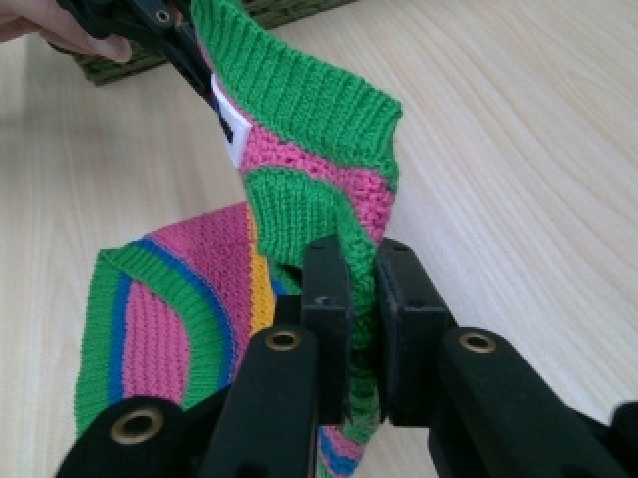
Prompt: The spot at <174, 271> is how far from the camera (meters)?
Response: I'd estimate 0.233m.

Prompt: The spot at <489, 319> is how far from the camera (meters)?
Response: I'd estimate 0.215m.

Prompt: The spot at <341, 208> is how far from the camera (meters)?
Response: I'd estimate 0.120m.

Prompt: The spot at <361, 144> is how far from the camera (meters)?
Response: I'd estimate 0.110m.

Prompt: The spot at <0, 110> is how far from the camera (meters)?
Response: I'd estimate 0.335m.

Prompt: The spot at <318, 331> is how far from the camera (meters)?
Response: I'd estimate 0.075m.

